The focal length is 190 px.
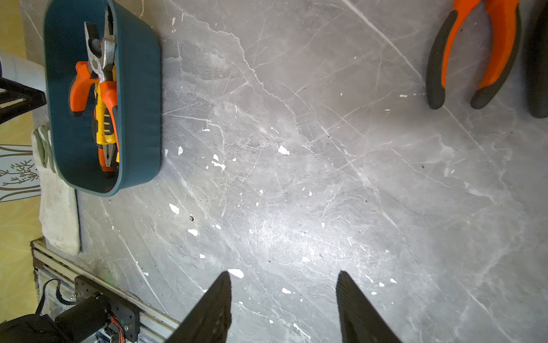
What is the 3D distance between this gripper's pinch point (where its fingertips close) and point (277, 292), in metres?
0.19

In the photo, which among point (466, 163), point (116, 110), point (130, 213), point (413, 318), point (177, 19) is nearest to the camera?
point (466, 163)

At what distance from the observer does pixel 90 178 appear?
0.30 meters

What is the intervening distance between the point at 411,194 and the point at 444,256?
2.52 inches

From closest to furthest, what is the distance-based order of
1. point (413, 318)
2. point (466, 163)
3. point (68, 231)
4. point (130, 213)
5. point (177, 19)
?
point (466, 163)
point (413, 318)
point (177, 19)
point (130, 213)
point (68, 231)

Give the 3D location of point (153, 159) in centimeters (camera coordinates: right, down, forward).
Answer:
(-18.9, -1.7, 29.0)

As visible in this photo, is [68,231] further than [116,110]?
Yes

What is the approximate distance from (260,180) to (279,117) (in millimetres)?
78

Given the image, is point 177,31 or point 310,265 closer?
point 310,265

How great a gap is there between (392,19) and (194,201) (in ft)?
1.04

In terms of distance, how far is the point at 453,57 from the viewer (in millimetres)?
171

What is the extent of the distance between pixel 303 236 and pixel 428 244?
0.418 ft

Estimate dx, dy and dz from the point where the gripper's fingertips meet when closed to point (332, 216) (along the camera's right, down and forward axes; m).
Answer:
(0.061, -0.003, 0.128)

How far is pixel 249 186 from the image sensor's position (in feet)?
0.84

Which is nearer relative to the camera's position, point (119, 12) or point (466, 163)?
point (466, 163)

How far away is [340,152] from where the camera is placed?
21.3 centimetres

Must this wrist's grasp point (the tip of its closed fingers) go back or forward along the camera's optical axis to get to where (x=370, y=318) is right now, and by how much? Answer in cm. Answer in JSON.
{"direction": "back", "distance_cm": 2.9}

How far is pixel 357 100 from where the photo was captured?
0.20 metres

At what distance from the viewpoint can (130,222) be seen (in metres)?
0.35

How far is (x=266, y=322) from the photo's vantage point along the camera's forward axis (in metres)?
0.27

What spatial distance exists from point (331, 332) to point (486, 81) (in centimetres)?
28.8

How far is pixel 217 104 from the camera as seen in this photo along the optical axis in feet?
0.86

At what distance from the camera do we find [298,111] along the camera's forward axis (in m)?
0.22

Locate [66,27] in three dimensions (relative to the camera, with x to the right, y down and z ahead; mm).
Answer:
(-291, -184, 263)

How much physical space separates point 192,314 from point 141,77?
0.952 feet

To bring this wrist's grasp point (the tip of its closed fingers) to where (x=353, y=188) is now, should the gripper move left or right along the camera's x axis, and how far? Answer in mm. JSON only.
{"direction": "right", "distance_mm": 80}

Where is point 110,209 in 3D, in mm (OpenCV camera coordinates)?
(-326, 67, 371)
